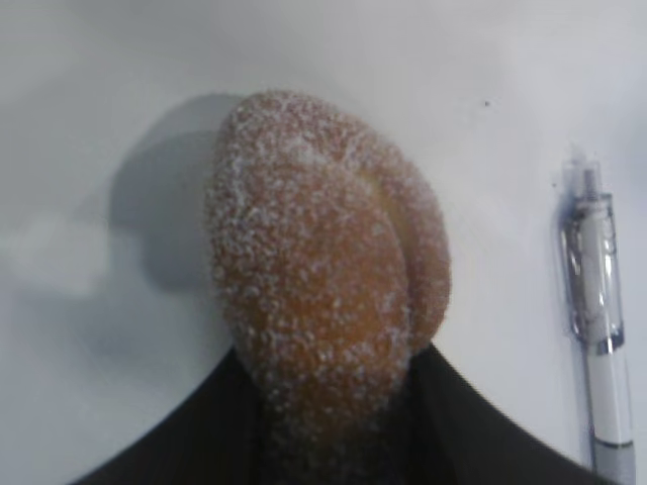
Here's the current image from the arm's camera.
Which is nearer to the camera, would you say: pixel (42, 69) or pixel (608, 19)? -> Pixel (42, 69).
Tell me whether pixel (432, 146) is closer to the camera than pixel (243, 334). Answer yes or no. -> No.
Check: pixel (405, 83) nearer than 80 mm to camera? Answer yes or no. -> No.
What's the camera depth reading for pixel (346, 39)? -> ~141 mm.
